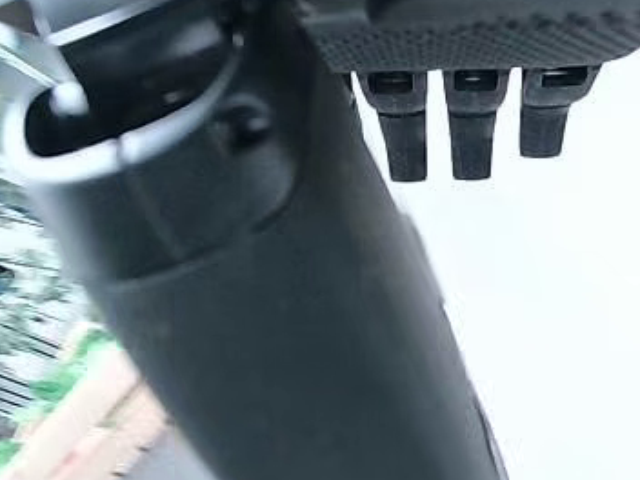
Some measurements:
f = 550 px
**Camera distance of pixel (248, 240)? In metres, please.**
about 0.065 metres

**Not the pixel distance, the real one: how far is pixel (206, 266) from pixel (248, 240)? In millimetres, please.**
about 6 millimetres

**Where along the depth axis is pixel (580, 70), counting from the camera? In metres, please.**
about 0.116 metres

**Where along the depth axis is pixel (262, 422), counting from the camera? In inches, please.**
about 3.0 inches

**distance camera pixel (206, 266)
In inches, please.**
about 2.6 inches

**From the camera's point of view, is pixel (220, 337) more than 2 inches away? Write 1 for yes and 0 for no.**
1

